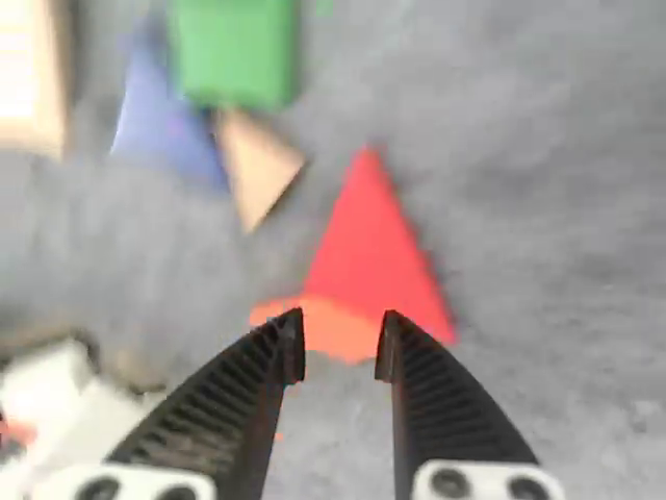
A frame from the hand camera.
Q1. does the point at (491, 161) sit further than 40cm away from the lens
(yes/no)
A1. No.

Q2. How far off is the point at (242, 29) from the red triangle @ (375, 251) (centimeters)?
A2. It's about 9.2cm.

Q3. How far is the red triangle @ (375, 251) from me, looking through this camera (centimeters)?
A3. Depth: 18.8cm.

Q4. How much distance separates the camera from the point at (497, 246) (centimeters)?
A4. That's 18.4cm.

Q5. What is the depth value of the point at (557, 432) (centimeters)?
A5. Maybe 22.6cm.

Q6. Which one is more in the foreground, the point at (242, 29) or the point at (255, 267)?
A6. The point at (242, 29) sits closer.

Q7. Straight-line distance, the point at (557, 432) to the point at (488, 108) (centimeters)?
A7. I get 16.1cm.

